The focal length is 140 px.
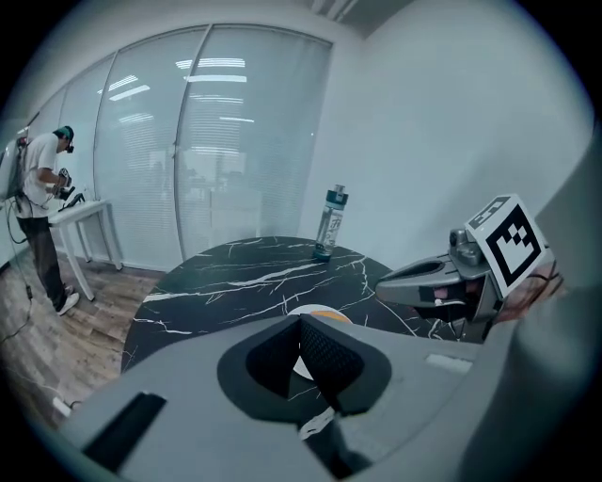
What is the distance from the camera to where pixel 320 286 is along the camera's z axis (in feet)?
1.22

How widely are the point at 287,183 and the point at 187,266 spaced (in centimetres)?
96.5

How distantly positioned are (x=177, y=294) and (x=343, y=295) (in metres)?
0.40

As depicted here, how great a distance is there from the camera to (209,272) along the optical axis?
13.18 inches

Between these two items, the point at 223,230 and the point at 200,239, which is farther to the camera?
the point at 200,239

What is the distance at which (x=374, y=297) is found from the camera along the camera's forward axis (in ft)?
1.17

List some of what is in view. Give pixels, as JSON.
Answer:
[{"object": "person", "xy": [42, 216]}]

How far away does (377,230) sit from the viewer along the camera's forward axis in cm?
70.8

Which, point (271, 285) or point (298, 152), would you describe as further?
point (298, 152)

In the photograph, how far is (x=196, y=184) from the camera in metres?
0.93

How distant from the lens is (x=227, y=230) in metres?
0.92

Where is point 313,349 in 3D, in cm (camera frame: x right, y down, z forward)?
(0.8, 6.7, 7.6)

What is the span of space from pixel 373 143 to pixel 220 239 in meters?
1.18

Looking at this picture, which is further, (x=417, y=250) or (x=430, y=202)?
(x=417, y=250)

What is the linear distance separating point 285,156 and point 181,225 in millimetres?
1064

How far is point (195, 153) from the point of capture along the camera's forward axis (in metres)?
0.83

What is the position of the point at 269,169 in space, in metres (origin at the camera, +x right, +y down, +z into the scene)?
(-0.243, -0.562, 1.026)

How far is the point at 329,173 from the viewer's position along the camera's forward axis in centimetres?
102.0
